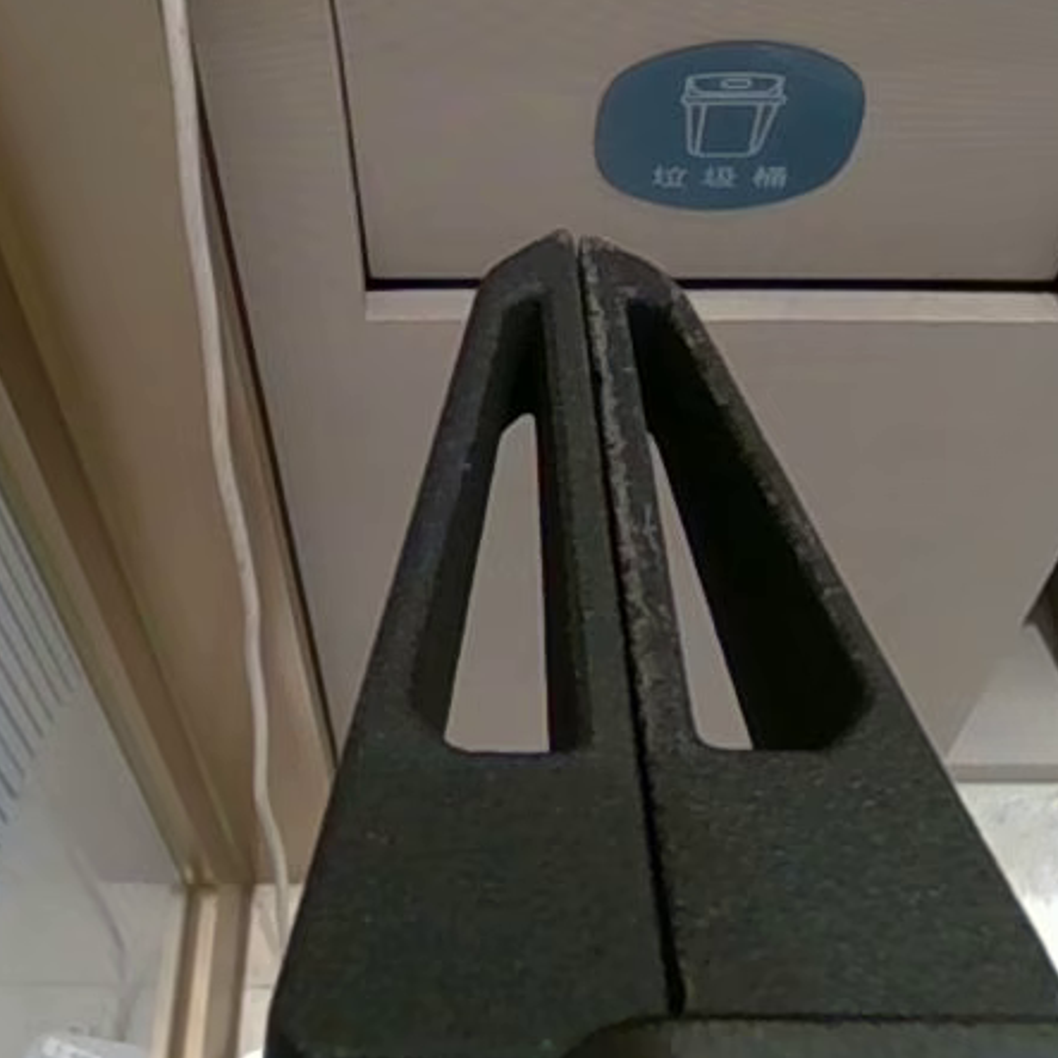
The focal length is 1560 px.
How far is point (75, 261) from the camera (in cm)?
55.9
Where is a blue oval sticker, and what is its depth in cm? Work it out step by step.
Position in the image: (734, 118)
Edges: (595, 125), (860, 125)
Apparent size = 860 − 595 = 265 px
Physical size ≈ 10.0 cm
Depth = focal length × physical size / apparent size = 1560 × 10.0 / 265 = 58.9 cm
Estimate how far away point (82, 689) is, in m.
0.712
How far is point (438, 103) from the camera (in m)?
0.578
